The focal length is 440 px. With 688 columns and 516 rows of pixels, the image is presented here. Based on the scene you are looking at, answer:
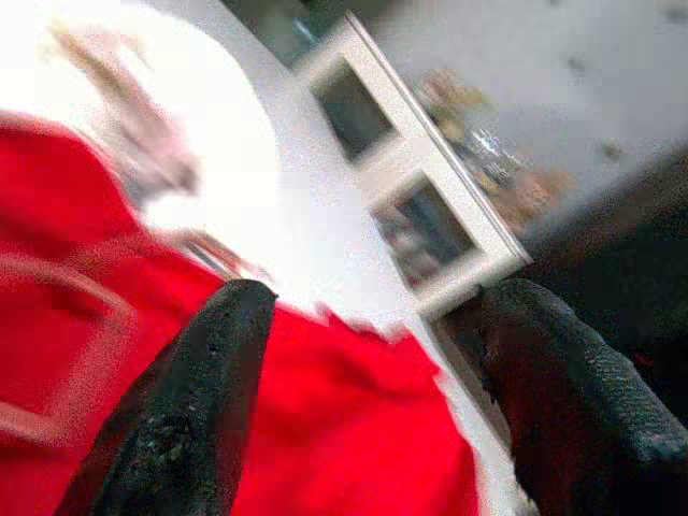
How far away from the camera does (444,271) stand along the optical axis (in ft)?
3.748

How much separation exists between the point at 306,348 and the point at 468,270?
876 millimetres

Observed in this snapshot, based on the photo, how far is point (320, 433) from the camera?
247mm

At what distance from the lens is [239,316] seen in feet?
0.266

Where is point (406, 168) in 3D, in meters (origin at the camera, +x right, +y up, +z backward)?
(0.163, 0.219, -1.121)

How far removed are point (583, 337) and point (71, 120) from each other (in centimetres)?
26.2

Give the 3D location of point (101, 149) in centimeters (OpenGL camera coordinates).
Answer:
(-14.1, 6.0, -25.1)

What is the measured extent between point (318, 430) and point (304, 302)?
16.6 centimetres

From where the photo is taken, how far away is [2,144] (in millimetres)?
206

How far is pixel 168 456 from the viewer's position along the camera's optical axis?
0.190 feet

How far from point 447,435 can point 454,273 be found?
78.3 centimetres

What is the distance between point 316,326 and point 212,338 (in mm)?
254

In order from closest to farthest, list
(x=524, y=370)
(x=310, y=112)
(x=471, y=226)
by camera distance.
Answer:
(x=524, y=370), (x=310, y=112), (x=471, y=226)

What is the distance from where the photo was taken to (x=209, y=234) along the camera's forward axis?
308mm

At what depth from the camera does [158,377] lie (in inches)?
2.56

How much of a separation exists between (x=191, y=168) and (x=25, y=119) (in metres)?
0.095

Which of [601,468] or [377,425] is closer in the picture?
[601,468]

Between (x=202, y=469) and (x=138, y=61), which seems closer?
(x=202, y=469)

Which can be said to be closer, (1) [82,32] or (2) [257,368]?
(2) [257,368]

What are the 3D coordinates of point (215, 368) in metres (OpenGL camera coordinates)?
(-0.020, -0.018, -0.067)

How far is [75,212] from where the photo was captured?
0.715ft

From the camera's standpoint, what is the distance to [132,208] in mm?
255

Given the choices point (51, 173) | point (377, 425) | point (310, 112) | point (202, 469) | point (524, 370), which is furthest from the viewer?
point (310, 112)
